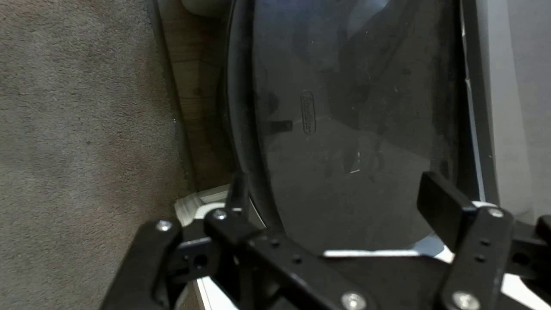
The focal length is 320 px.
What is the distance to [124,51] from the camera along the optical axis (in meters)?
0.752

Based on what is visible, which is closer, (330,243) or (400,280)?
(400,280)

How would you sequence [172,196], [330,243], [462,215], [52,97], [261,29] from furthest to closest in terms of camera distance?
[172,196] > [52,97] > [330,243] > [261,29] > [462,215]

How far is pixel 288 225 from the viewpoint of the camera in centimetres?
33.5

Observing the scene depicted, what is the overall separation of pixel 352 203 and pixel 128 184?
0.647 metres

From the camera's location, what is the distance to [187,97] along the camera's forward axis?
0.824m

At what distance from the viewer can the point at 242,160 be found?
31.5 cm

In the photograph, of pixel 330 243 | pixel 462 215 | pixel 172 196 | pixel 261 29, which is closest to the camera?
pixel 462 215

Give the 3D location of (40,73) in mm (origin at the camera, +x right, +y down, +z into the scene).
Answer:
(-520, -181, 695)

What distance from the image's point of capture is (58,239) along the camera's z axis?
761 mm

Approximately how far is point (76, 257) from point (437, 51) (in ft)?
2.891

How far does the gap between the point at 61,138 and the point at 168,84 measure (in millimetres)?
273

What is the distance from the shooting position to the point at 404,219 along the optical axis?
0.388 metres

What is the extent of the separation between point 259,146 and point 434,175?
18.0 centimetres

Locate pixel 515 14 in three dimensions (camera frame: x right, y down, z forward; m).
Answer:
(0.278, -0.165, 0.369)

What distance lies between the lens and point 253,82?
0.289 metres

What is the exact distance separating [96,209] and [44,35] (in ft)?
1.345

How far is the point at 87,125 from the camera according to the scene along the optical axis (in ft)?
2.452

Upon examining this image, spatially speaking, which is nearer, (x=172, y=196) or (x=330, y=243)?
(x=330, y=243)

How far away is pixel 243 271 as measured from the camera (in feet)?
0.314

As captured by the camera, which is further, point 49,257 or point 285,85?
point 49,257

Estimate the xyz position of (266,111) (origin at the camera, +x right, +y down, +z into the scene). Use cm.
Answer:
(-1.0, -4.2, 29.7)

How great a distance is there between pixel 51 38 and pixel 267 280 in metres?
0.833
